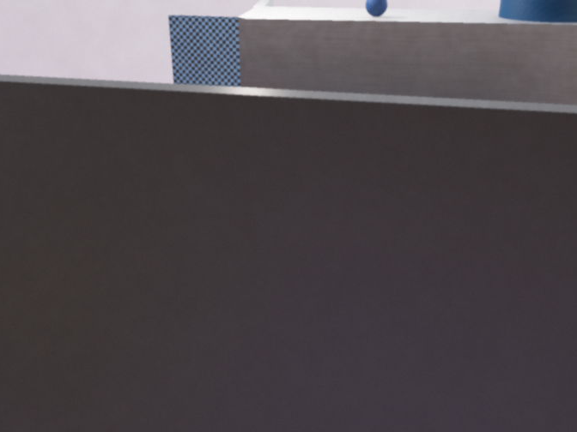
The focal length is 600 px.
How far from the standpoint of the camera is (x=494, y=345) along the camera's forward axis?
1.248ft

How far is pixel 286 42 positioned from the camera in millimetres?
669

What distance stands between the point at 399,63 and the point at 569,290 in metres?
0.381

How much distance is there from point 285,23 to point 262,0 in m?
0.286

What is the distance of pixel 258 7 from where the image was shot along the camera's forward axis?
0.794 m

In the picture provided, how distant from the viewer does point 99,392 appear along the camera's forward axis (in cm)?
47.4

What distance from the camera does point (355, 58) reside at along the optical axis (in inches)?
26.34

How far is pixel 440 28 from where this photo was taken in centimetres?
64.8

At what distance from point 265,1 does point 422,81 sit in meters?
0.342

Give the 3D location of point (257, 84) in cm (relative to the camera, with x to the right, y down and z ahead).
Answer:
(-3.6, -15.1, 69.1)

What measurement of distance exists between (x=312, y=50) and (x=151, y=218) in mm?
348

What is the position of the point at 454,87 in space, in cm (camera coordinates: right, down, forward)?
(18.8, -14.5, 67.1)

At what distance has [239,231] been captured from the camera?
390 mm

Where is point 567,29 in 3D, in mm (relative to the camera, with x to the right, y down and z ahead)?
(300, -201, 635)

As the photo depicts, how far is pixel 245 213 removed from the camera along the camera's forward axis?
15.10 inches

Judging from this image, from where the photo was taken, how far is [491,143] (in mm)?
331
